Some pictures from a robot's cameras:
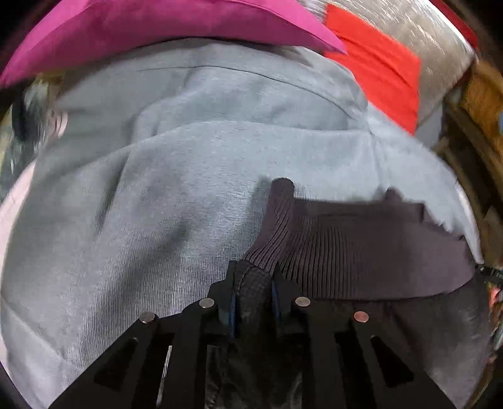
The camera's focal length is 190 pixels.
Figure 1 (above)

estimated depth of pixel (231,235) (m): 0.14
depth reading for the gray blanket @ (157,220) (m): 0.13
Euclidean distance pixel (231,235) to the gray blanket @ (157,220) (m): 0.06
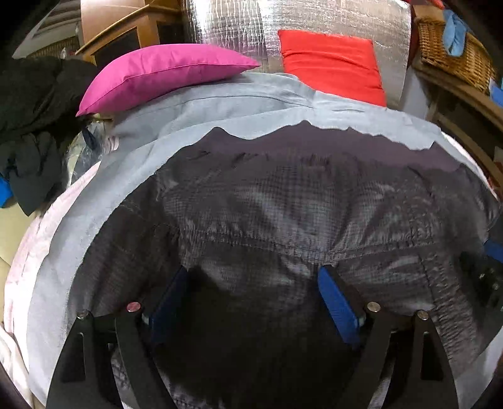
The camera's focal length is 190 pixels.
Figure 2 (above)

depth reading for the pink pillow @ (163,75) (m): 0.27
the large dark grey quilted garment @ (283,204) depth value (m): 0.14
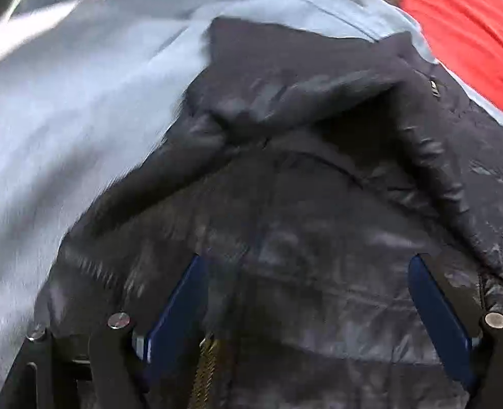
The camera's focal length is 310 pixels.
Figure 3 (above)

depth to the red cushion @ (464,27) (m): 0.50
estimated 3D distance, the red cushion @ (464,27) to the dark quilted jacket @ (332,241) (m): 0.69
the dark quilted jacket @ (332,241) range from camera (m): 0.17
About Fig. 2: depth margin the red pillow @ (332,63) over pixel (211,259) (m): 0.35
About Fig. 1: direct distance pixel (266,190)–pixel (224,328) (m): 0.12
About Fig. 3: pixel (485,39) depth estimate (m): 0.50
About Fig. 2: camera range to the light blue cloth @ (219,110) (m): 0.35
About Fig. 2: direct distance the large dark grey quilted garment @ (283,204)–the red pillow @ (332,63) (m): 0.68
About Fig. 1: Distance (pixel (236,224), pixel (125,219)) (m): 0.09
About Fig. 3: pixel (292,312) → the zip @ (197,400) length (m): 0.06
